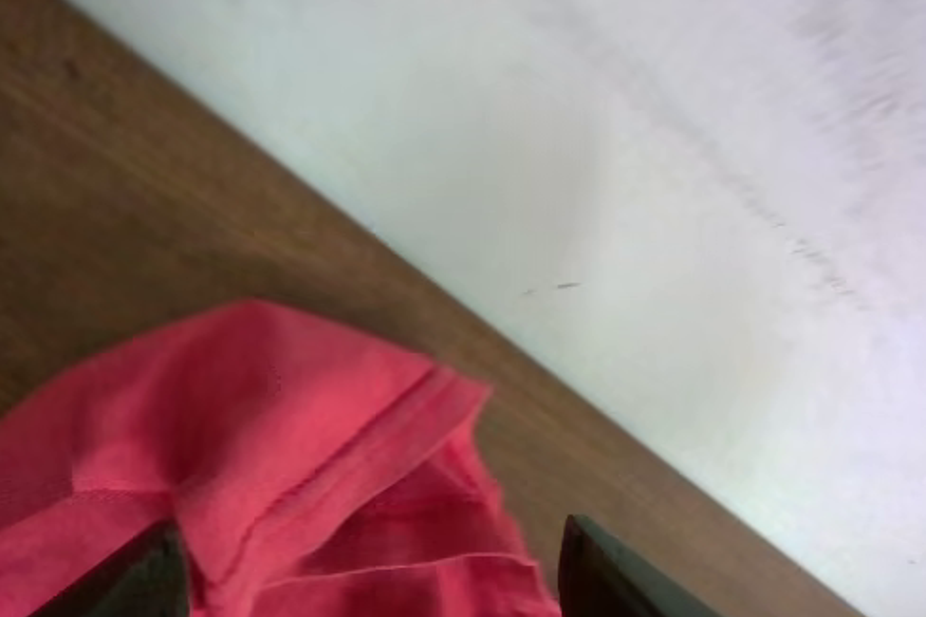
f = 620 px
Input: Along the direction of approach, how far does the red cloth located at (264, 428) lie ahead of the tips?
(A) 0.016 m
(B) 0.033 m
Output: (B)
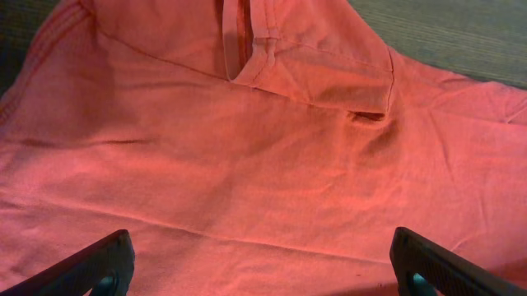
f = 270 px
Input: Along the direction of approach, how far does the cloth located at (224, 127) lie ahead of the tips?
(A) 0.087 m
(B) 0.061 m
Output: (A)
